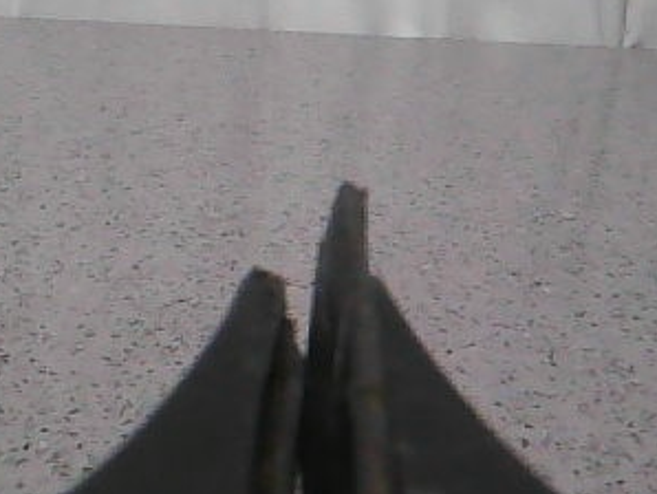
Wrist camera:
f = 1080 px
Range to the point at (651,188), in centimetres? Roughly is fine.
Around 50 cm.

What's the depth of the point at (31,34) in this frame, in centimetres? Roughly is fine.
Around 72 cm.

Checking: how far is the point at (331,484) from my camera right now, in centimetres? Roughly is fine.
Around 9 cm.

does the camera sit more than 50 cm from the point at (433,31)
Yes.

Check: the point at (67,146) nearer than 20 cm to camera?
No.

